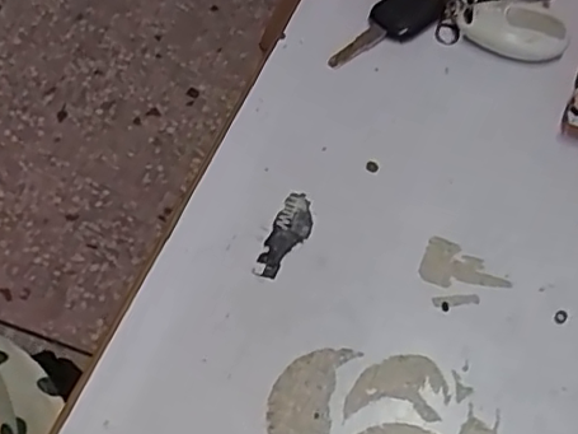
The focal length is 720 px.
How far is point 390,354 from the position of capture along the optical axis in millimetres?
283

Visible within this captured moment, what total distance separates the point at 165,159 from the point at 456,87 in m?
0.985

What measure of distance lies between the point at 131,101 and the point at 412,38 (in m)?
1.072

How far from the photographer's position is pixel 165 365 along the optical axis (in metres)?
0.278

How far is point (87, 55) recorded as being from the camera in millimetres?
1476

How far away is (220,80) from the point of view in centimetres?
140.2

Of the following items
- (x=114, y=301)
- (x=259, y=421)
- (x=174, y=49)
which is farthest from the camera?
(x=174, y=49)

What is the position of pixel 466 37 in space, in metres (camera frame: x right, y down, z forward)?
(0.095, -0.096, 0.380)

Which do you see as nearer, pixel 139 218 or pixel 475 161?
pixel 475 161

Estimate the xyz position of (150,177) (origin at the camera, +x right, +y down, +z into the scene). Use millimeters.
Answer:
(-246, -70, 1274)

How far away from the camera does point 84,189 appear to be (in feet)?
4.087

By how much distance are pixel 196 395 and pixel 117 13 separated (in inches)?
54.80

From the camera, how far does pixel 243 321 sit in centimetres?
28.8

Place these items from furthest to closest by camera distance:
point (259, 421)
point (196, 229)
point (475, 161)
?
point (475, 161), point (196, 229), point (259, 421)

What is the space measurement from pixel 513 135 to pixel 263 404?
180 mm

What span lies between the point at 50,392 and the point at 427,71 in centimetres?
26.2

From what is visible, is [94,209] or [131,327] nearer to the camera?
[131,327]

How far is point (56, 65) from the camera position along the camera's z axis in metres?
1.422

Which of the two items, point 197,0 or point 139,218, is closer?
point 139,218

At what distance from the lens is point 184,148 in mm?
1300

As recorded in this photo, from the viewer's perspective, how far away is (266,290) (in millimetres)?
298

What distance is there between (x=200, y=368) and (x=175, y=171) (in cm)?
103.6

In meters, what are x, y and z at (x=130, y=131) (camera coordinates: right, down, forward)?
(-0.296, -0.159, 1.336)
